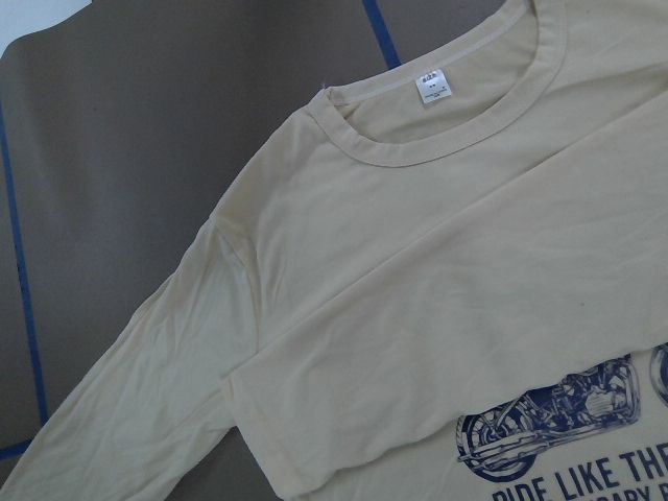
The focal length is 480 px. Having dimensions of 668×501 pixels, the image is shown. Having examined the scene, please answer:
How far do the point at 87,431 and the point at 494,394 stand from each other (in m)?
0.339

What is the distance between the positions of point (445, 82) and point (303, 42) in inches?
5.03

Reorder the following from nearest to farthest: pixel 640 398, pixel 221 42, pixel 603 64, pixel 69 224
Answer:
pixel 640 398 → pixel 603 64 → pixel 221 42 → pixel 69 224

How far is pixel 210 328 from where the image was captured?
391 millimetres

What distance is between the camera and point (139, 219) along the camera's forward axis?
1.418 feet

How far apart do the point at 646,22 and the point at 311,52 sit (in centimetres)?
23.9

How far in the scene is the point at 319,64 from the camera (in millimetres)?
394

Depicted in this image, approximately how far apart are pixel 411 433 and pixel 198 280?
206 mm

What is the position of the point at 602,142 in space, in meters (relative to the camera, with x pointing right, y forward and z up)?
(0.172, 0.310, 0.069)

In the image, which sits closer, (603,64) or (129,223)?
(603,64)

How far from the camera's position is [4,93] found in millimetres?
516

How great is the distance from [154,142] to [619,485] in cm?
43.6

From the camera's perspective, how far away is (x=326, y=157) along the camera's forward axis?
37.8cm

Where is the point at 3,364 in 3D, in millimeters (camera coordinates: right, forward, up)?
(-319, 462, -111)

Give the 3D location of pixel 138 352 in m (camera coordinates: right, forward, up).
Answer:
(-0.167, 0.408, -0.087)

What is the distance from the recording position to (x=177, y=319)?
1.315ft

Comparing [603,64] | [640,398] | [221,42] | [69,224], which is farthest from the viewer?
[69,224]

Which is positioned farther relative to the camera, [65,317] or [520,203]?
[65,317]

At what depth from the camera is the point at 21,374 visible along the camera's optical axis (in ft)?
1.486

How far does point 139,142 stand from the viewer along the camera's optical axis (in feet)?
1.459

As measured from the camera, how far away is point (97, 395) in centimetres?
41.6

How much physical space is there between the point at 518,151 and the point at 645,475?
21.3 cm

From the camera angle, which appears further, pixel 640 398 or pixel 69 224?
pixel 69 224
